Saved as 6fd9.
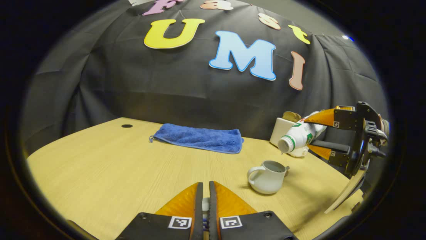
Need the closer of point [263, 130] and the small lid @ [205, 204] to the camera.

small lid @ [205, 204]

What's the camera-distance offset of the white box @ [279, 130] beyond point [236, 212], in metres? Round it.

0.56

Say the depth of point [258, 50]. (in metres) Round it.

0.61

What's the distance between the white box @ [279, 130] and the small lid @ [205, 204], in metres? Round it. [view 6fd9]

0.67

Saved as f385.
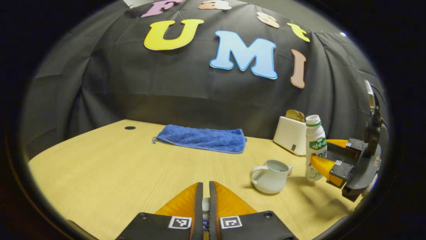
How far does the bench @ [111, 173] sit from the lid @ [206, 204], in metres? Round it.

0.26

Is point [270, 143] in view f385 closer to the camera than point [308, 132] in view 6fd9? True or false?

False

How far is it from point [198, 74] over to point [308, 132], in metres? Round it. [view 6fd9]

0.59

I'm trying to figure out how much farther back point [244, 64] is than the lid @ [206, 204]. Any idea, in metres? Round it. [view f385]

0.55

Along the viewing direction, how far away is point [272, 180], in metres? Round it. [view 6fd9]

0.22

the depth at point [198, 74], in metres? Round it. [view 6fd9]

0.62

